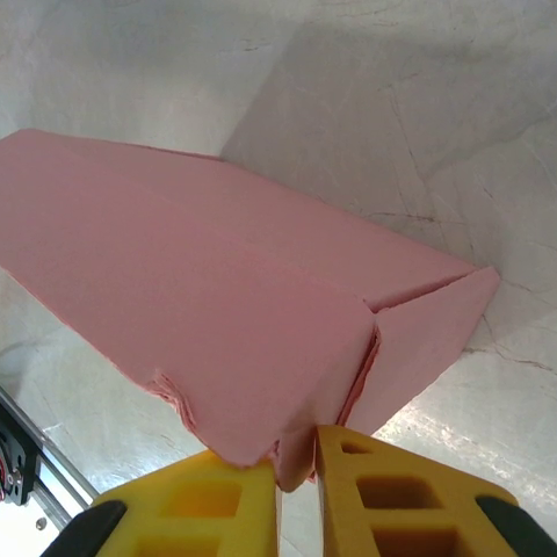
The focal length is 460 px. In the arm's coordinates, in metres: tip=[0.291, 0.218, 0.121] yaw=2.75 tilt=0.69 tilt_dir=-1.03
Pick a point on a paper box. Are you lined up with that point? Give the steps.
Paper box: at (270, 312)
Going straight down, the gripper lands at: (297, 451)
Offset right in the picture ≈ -0.005 m
Offset up in the picture ≈ 0.029 m
Picture right, in the arm's axes = (cos(yaw), sin(yaw)) = (cos(2.75), sin(2.75)) = (-0.924, 0.382)
Picture up, in the arm's axes = (-sin(yaw), cos(yaw)) = (-0.382, -0.924)
Move = offset right × picture right + offset up × picture up = -0.005 × (-0.924, 0.382) + 0.029 × (-0.382, -0.924) = (-0.006, -0.029) m
New position = tip + move = (0.291, 0.218) + (-0.006, -0.029) = (0.285, 0.189) m
Length of the move = √((-0.006)² + (-0.029)²) = 0.030 m
Lined up (within 0.02 m)? 0.030 ≥ 0.02, so no
